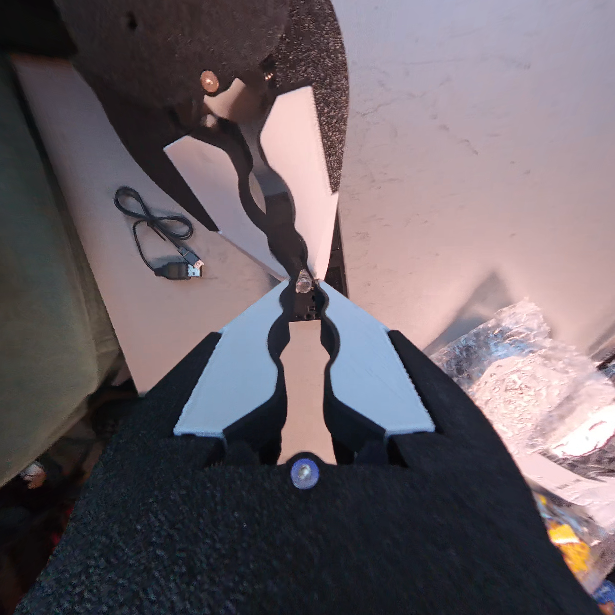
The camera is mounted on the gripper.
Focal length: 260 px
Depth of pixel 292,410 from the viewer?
29.6 cm.
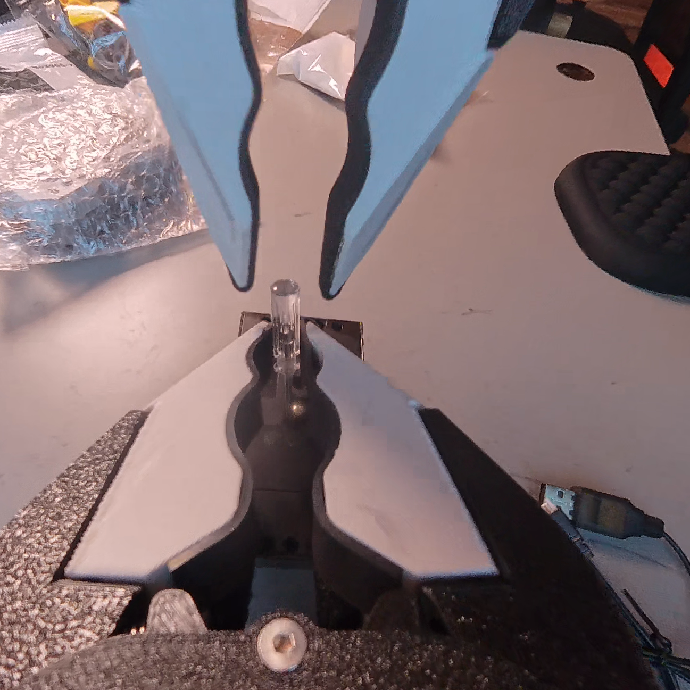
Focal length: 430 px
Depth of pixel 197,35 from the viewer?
7.9 cm.
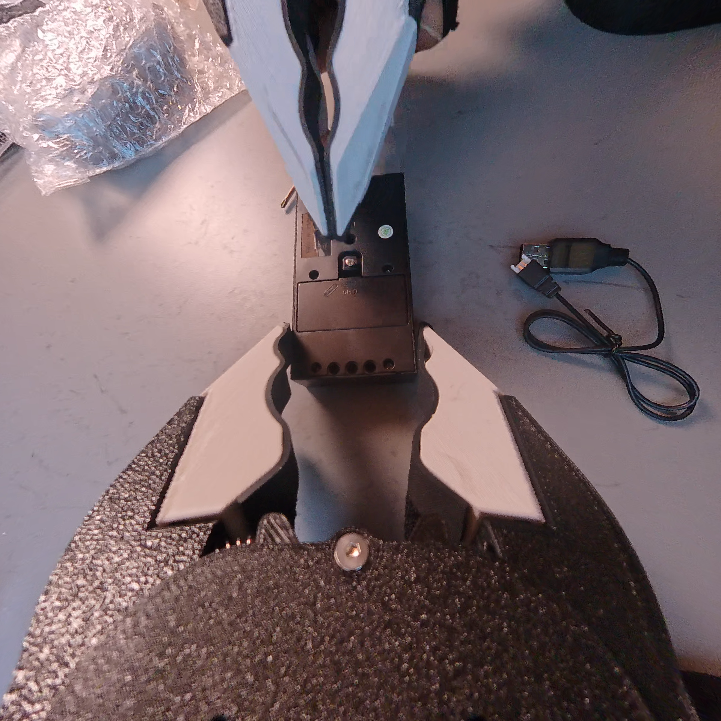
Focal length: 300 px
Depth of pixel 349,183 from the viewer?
10.7 cm.
